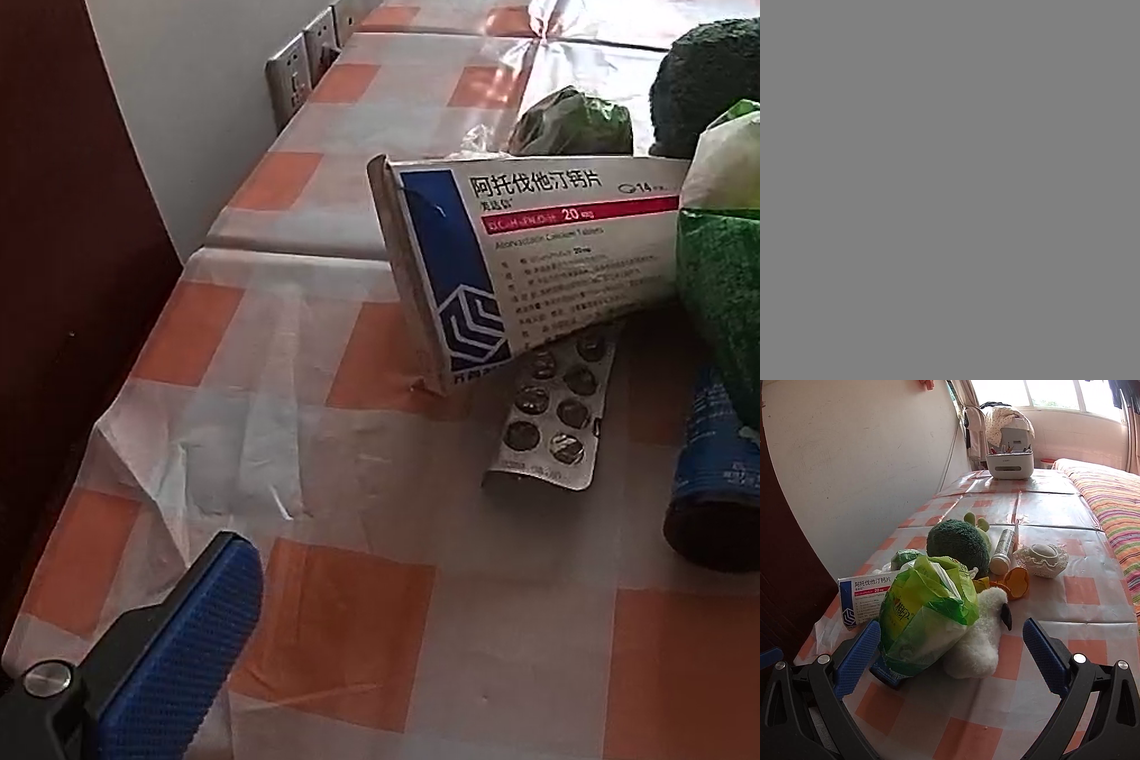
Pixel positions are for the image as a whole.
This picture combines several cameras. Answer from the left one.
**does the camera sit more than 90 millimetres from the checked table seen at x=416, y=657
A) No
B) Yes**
B

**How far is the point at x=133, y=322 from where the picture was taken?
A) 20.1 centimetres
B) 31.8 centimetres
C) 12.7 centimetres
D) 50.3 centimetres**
B

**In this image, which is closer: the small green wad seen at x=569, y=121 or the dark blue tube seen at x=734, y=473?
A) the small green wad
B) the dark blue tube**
B

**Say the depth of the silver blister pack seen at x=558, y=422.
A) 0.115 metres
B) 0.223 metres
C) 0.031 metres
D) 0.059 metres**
B

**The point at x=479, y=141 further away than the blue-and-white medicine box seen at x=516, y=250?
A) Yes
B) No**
A

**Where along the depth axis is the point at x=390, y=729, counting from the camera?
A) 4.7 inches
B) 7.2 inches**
B

